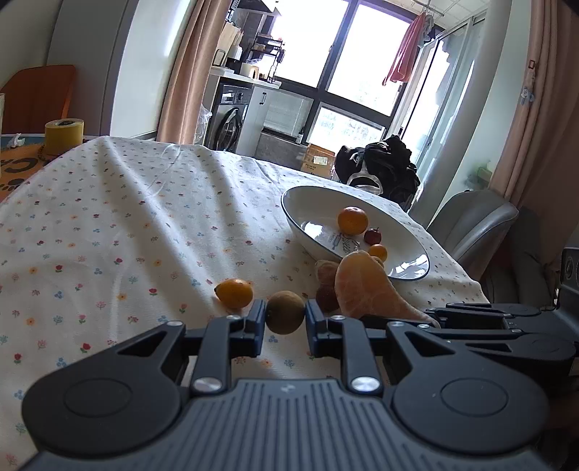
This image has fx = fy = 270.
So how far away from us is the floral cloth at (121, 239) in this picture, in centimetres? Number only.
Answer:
22
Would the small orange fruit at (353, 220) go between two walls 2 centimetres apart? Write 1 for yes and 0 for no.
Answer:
0
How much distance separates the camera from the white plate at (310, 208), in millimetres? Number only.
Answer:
376
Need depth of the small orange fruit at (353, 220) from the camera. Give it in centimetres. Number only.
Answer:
36
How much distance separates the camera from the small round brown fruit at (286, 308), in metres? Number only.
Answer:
0.15
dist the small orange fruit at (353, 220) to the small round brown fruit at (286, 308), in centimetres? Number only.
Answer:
24
